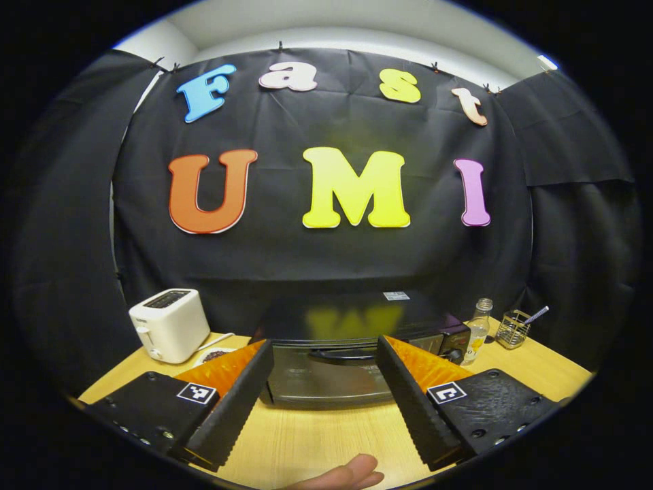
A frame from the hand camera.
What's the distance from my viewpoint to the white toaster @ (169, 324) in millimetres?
334 mm
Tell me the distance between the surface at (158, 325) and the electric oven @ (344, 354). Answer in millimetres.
367 mm
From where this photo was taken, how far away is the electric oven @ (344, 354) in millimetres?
216 mm
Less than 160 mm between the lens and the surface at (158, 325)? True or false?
false
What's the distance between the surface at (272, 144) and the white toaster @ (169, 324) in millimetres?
612 mm
